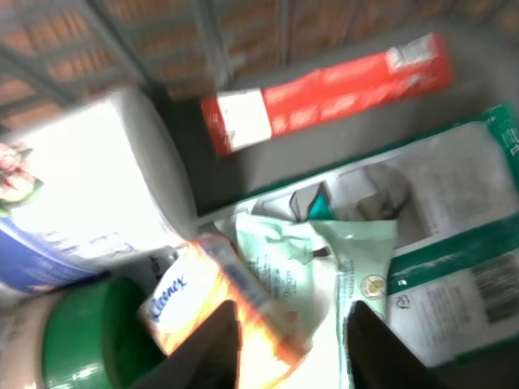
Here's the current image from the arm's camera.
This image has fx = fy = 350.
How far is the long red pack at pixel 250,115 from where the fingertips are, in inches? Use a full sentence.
The Euclidean distance from the gripper fingertips to the long red pack at pixel 250,115 is 5.4 in.
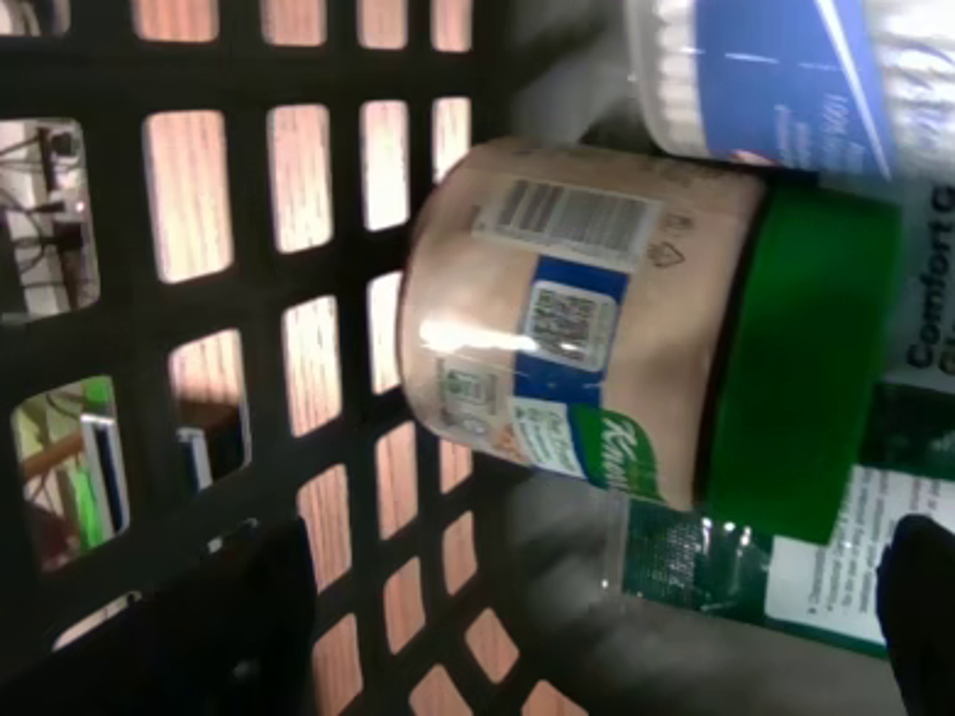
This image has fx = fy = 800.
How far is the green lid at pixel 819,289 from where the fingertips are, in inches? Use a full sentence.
The Euclidean distance from the gripper fingertips to the green lid at pixel 819,289 is 2.3 in.
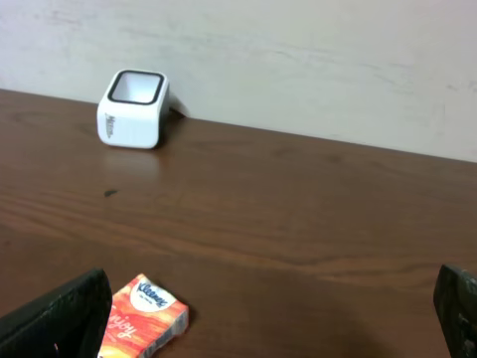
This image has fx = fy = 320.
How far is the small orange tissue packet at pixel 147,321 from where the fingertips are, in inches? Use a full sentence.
The Euclidean distance from the gripper fingertips to the small orange tissue packet at pixel 147,321 is 6.4 in.
